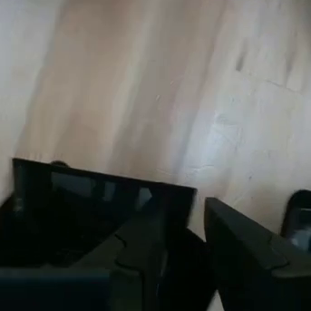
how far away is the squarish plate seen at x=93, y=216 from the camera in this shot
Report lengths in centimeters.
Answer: Around 12.9 centimeters
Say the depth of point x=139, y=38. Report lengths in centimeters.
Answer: Around 14.7 centimeters
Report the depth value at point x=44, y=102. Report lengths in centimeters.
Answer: Around 14.2 centimeters
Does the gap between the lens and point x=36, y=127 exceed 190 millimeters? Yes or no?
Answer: No
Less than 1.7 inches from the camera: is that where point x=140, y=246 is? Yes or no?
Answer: No
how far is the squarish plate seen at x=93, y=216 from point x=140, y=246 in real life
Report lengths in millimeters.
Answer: Around 65 millimeters
